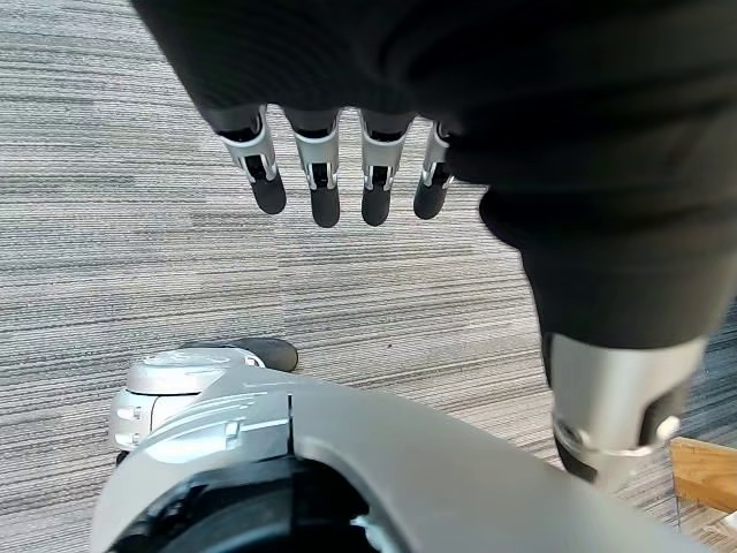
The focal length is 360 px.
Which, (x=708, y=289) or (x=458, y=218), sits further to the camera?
(x=458, y=218)

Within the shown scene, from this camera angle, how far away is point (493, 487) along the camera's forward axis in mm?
75

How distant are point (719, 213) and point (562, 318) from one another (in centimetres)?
2.7

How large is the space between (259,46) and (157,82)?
0.637 metres

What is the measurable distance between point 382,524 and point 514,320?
0.718 meters

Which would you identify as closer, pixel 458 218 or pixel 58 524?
pixel 58 524

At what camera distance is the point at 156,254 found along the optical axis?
0.522 meters

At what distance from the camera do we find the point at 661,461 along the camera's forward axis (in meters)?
0.847

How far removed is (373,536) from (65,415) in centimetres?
58.6

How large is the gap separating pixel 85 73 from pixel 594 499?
730 millimetres

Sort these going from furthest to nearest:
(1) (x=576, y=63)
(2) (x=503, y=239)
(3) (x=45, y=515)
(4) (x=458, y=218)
1. (4) (x=458, y=218)
2. (3) (x=45, y=515)
3. (2) (x=503, y=239)
4. (1) (x=576, y=63)

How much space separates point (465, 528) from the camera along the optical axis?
65mm

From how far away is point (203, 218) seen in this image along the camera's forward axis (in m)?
0.545

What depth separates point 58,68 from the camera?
1.640ft

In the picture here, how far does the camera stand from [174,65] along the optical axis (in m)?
0.071

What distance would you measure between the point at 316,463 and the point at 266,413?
0.033 m

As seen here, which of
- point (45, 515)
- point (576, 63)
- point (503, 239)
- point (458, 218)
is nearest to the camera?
point (576, 63)

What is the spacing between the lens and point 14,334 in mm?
462

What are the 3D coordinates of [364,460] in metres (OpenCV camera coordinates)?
(-0.003, 0.037, 0.082)

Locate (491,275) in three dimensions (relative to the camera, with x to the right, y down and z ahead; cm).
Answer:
(22.9, -4.3, 72.1)

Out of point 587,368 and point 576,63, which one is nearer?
point 576,63

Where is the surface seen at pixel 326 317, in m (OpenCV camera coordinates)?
(-0.082, 0.033, 0.588)

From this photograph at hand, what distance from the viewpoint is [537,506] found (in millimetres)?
71
